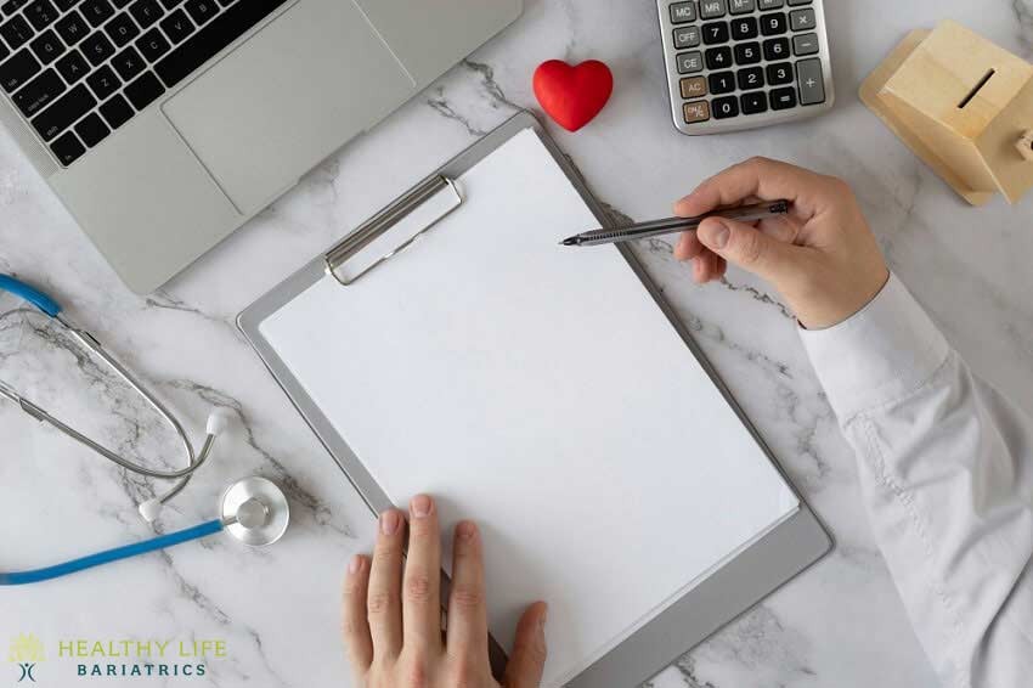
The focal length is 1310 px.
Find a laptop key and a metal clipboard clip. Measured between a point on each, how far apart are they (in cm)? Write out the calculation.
Laptop key: at (65, 112), depth: about 80.8 cm
Metal clipboard clip: at (389, 223), depth: about 83.1 cm
Gap in the image plane: about 20.8 cm
Depth gap = 83.1 - 80.8 = 2.3 cm
Distance = sqrt(gap in the image plane^2 + depth gap^2) = sqrt(20.8^2 + 2.3^2) = 20.9 cm
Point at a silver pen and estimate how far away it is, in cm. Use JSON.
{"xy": [676, 225], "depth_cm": 78.5}
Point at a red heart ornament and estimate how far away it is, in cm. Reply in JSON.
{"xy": [573, 91], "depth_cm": 81.3}
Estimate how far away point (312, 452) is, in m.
0.857
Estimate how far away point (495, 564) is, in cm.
84.7
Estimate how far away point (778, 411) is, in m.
0.851
